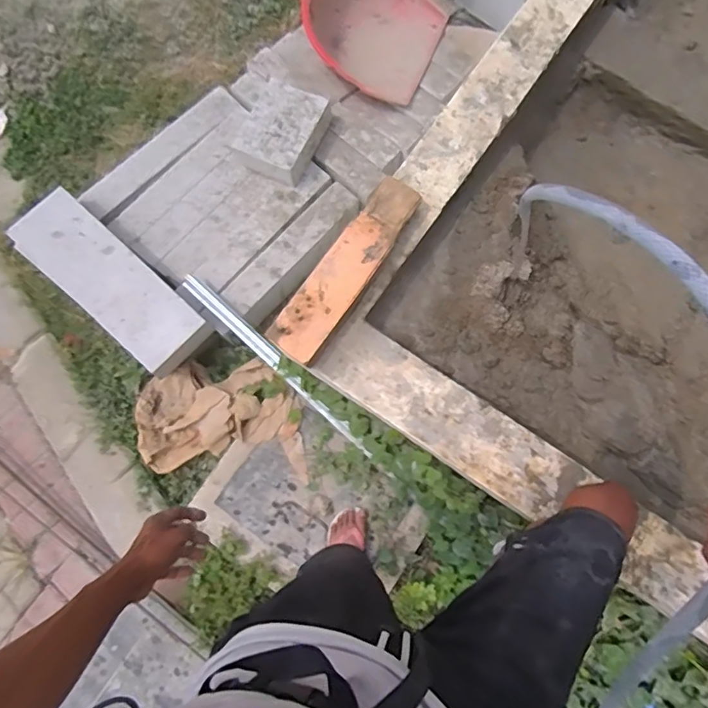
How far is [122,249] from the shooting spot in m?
1.422

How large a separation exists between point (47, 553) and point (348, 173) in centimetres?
138.2

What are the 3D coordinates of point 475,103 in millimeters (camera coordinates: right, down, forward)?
(304, -627, 1253)

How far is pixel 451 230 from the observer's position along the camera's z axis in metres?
1.283

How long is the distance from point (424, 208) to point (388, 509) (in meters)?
0.778

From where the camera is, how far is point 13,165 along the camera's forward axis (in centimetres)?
189.0

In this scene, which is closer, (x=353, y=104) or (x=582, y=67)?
(x=582, y=67)

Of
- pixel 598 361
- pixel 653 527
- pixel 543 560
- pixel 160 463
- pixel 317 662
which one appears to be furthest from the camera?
pixel 160 463

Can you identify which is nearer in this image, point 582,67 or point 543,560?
point 543,560

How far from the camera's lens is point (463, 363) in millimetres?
1226

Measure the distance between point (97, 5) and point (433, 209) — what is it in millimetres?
1628

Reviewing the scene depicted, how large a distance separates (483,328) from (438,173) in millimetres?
392

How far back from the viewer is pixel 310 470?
139.2cm

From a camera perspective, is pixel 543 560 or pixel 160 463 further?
pixel 160 463

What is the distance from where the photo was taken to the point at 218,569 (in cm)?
134.7

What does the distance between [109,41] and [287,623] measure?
7.000 feet

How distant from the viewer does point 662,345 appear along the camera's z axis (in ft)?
4.296

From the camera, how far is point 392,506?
1361 mm

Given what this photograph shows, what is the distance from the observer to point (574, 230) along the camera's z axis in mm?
1368

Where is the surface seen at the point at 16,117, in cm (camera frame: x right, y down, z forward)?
(-123.6, -87.0, 193.5)

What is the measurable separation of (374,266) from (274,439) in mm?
570

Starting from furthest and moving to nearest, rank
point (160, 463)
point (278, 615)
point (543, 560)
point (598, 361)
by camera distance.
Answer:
point (160, 463) > point (598, 361) > point (543, 560) > point (278, 615)

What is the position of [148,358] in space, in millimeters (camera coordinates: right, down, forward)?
(-531, 11, 1365)
